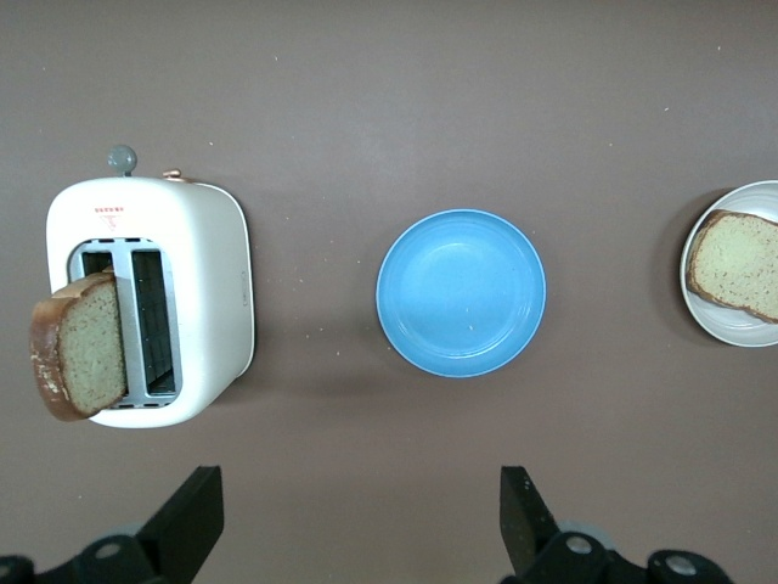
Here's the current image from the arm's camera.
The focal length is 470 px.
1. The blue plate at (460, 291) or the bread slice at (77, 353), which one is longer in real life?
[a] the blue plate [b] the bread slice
a
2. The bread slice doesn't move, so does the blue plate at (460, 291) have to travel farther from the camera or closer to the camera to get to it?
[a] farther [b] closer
b
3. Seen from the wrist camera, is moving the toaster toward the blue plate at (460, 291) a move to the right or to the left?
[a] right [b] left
a
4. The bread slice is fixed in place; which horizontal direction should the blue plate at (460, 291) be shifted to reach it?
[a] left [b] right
a
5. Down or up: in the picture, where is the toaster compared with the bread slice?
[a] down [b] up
b
